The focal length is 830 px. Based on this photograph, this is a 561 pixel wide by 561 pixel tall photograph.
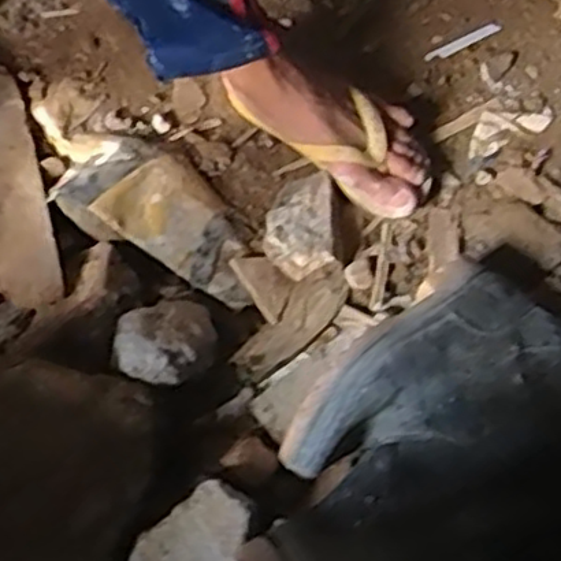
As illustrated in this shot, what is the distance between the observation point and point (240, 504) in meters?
0.677

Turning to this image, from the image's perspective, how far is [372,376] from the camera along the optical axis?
26.28 inches

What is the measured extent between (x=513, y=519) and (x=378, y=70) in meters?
0.497

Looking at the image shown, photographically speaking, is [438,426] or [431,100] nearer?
[438,426]

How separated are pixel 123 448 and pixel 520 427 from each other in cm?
32.8

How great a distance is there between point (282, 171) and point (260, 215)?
0.056m

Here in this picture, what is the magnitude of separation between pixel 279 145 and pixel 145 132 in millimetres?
141

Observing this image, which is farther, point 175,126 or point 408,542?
point 175,126

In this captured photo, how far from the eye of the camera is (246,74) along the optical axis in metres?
0.795

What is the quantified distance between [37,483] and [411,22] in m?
0.641

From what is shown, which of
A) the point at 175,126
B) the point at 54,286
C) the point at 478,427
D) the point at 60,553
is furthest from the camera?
the point at 175,126

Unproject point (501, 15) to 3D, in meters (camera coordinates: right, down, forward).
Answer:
(0.257, -0.307, 0.944)

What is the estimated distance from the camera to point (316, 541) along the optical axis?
2.115 feet

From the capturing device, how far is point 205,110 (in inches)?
34.83

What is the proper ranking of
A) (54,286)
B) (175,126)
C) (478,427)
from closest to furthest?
(478,427) → (54,286) → (175,126)

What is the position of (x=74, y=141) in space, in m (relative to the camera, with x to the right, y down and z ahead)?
(-0.214, -0.145, 0.863)

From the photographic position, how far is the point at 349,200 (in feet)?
2.744

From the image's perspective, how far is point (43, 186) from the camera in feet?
2.775

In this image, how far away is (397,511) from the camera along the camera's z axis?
674 mm

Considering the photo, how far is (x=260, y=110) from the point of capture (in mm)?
818

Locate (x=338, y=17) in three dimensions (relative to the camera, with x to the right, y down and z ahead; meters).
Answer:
(0.067, -0.302, 0.938)

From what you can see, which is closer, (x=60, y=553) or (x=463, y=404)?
(x=60, y=553)

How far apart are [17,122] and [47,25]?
0.428 feet
